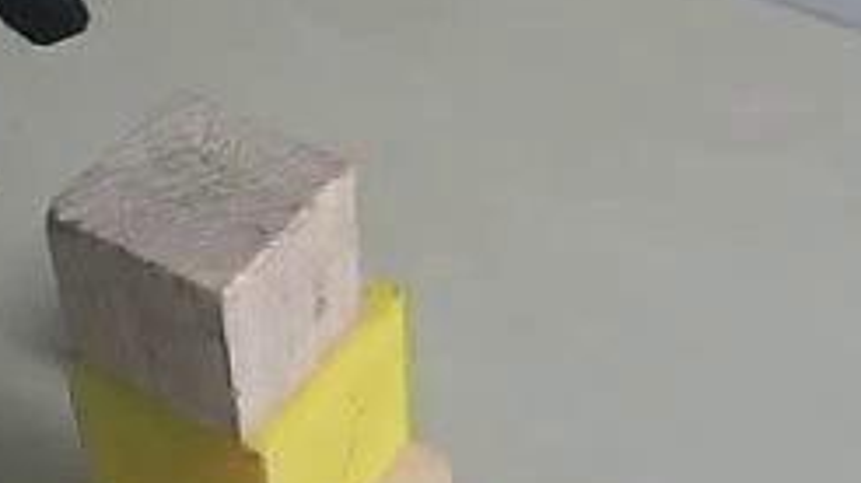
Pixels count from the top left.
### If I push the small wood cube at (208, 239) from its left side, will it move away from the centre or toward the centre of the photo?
toward the centre

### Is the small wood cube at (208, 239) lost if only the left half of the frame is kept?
no

